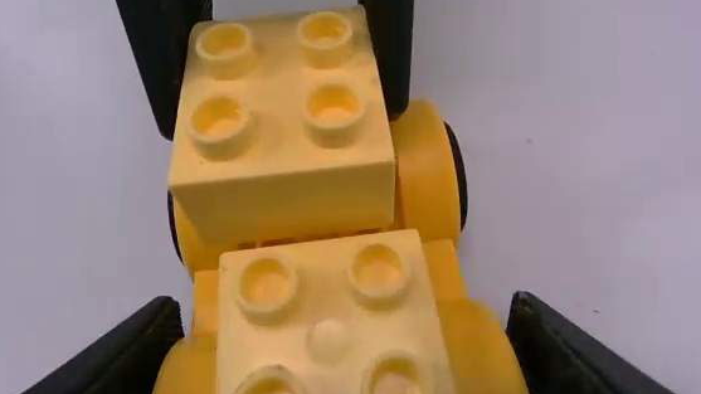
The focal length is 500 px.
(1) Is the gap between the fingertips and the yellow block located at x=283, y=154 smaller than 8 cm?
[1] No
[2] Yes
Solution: 2
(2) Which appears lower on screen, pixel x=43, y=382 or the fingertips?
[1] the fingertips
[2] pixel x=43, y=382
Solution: 2
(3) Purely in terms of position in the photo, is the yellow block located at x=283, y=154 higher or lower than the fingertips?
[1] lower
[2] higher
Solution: 2
